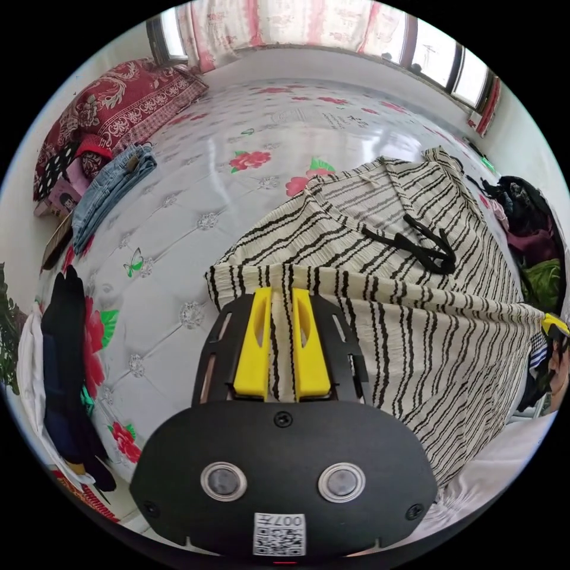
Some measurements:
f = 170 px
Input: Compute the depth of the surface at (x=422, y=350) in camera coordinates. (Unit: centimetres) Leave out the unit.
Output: 13.2
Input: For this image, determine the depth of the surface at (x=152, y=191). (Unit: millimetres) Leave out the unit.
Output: 250
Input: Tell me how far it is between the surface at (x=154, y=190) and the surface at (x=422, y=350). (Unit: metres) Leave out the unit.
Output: 0.518
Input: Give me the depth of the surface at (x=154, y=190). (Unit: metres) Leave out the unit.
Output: 0.251
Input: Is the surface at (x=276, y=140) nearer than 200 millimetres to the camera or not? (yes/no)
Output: no
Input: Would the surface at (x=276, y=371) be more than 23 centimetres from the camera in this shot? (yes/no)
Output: no
